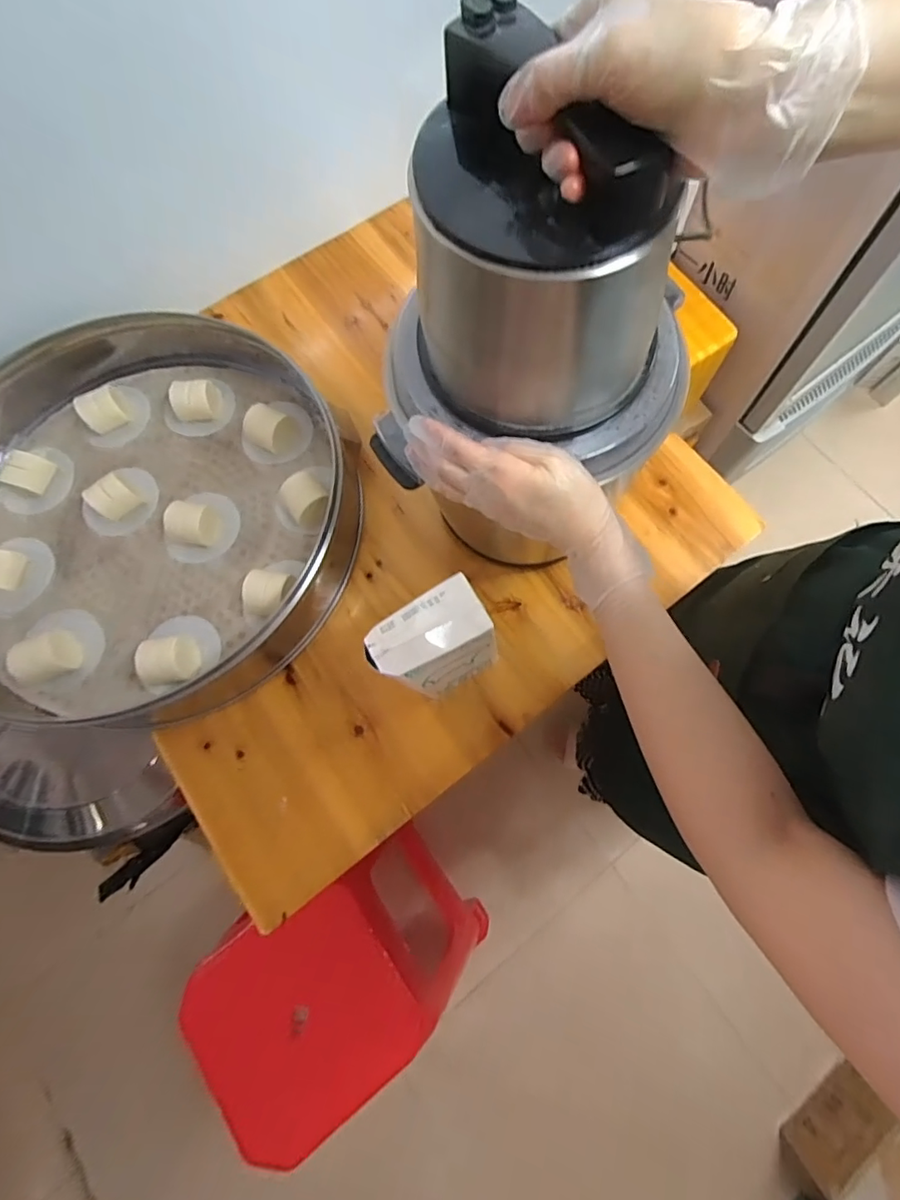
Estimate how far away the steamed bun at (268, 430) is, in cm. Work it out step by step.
Opposite edges: (244, 415), (299, 442)
Actual span: about 8.1 cm
Span in pixels = sqrt((299 - 244)^2 + (442 - 415)^2) = 61 px
Focal length: about 530 px
Depth = focal length * actual span / span in pixels = 530 * 8.1 / 61 = 70.4 cm
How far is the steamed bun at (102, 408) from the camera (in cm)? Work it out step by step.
Opposite edges: (91, 390), (112, 432)
Actual span: about 6.2 cm
Span in pixels = sqrt((112 - 91)^2 + (432 - 390)^2) = 47 px
Depth = focal length * actual span / span in pixels = 530 * 6.2 / 47 = 69.9 cm
